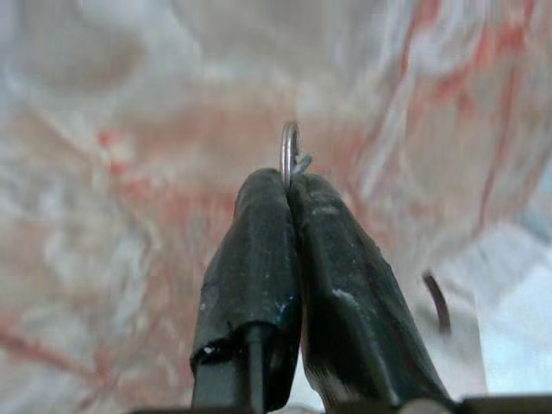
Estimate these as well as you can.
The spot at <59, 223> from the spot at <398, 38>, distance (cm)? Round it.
I get 28 cm.
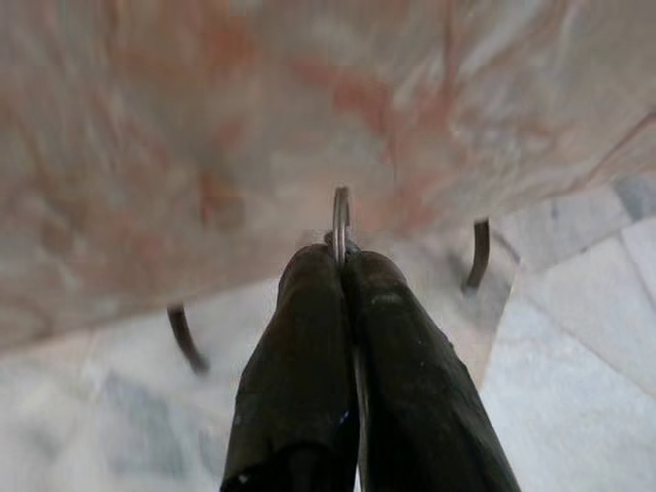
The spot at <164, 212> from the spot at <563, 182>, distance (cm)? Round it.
I get 42 cm.
